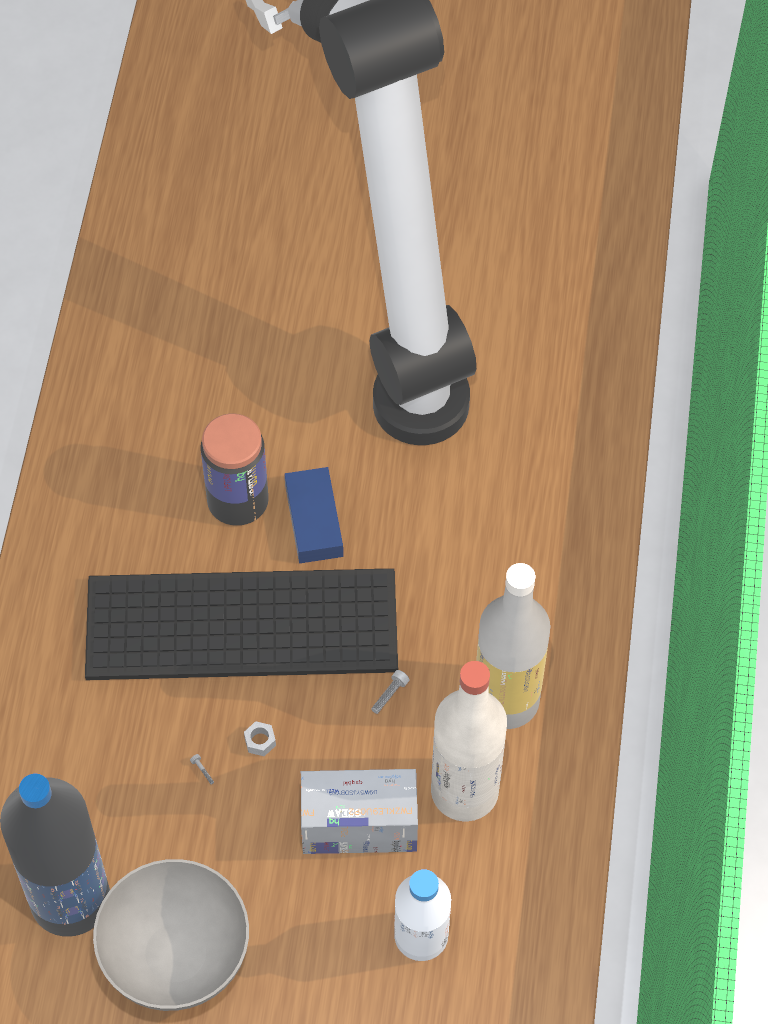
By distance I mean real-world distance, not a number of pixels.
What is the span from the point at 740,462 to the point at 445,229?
529 mm

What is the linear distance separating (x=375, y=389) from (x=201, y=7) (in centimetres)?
67.6

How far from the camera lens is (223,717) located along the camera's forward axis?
2668 millimetres

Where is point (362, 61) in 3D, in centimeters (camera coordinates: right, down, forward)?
(-2.2, -46.1, 240.4)

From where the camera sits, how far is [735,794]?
7.876 feet

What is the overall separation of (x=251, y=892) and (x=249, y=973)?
9.1 centimetres

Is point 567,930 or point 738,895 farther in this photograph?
point 567,930

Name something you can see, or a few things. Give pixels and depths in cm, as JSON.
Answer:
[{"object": "nut", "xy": [260, 730], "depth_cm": 265.1}, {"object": "bottle", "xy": [515, 646], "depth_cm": 249.1}]

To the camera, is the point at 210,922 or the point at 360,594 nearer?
the point at 210,922

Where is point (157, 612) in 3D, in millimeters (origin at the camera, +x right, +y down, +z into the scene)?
(-262, 116, 2714)

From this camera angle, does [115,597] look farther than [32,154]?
No

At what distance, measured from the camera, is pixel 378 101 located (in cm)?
246.4

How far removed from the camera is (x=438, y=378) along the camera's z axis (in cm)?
274.7

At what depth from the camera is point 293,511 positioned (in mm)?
2766

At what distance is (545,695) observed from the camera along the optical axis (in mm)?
2683

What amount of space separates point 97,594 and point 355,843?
17.13 inches

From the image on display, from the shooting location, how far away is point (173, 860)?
2.511 meters

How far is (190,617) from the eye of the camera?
2711 millimetres
